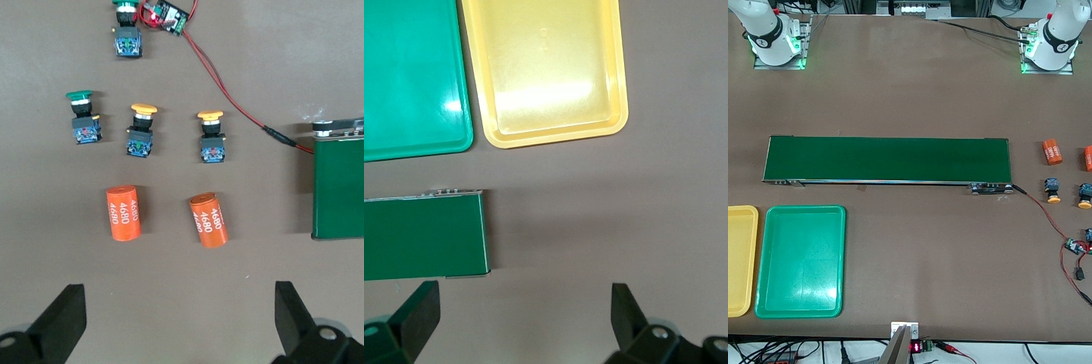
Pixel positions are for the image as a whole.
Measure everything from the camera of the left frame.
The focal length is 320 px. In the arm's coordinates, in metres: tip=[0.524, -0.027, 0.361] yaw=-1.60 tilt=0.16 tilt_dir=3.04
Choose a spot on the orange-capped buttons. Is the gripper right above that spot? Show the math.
Orange-capped buttons: at (143, 130)
Where the gripper would land: (198, 150)
Offset right in the picture ≈ -0.083 m
Offset up in the picture ≈ 0.037 m
Picture right, in the arm's axes = (cos(yaw), sin(yaw)) = (cos(-1.60), sin(-1.60)) = (-0.029, -1.000)
Picture up, in the arm's axes = (-sin(yaw), cos(yaw)) = (1.000, -0.029)
Move = offset right × picture right + offset up × picture up = -0.083 × (-0.029, -1.000) + 0.037 × (1.000, -0.029) = (0.039, 0.082) m
New position = tip + move = (0.524, -0.027) + (0.039, 0.082) = (0.563, 0.055) m
Distance to move = √(0.039² + 0.082²) = 0.091 m
Lined up (within 0.02 m)? 0.091 ≥ 0.02, so no
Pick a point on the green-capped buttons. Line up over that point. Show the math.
Green-capped buttons: at (82, 117)
Where the gripper would land: (198, 150)
Offset right in the picture ≈ -0.174 m
Offset up in the picture ≈ 0.058 m
Picture right, in the arm's axes = (cos(yaw), sin(yaw)) = (cos(-1.60), sin(-1.60)) = (-0.029, -1.000)
Picture up, in the arm's axes = (-sin(yaw), cos(yaw)) = (1.000, -0.029)
Move = offset right × picture right + offset up × picture up = -0.174 × (-0.029, -1.000) + 0.058 × (1.000, -0.029) = (0.063, 0.172) m
New position = tip + move = (0.524, -0.027) + (0.063, 0.172) = (0.587, 0.145) m
Distance to move = √(0.063² + 0.172²) = 0.183 m
Already lined up (within 0.02 m)? 0.183 ≥ 0.02, so no
